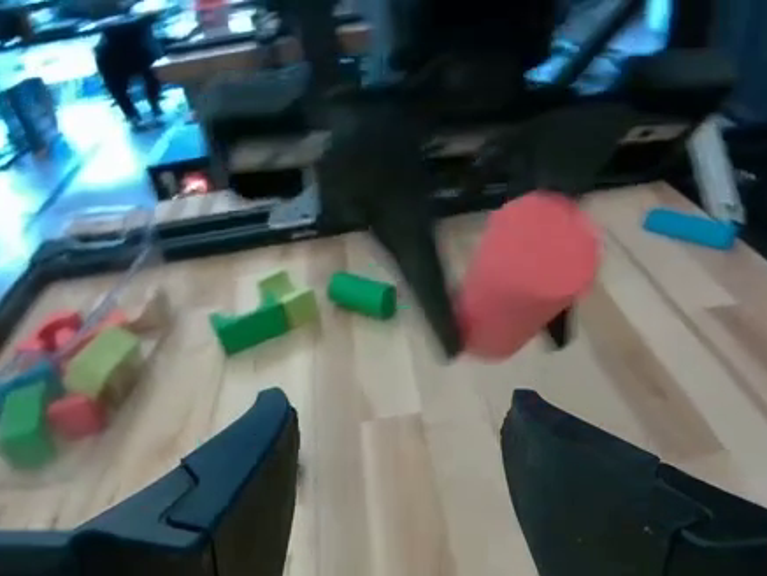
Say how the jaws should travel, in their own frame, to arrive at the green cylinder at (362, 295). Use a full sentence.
In the end effector's own frame, reaching the green cylinder at (362, 295) takes a move of 3 mm to the right, 94 mm down and 380 mm forward.
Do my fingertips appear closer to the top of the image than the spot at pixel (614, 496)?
Yes.
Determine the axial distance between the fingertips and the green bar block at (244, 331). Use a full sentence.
The green bar block at (244, 331) lies ahead of the gripper tips, along the gripper axis, by 363 mm.
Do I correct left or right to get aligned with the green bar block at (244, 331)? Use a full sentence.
For alignment with the green bar block at (244, 331), the direction of travel is left.
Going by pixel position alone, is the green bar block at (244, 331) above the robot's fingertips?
Yes.
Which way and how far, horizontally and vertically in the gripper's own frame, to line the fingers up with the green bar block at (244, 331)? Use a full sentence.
To center the green bar block at (244, 331) on the tool axis, the gripper moves 99 mm to the left and 120 mm down.
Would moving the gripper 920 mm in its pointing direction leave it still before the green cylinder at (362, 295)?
No.
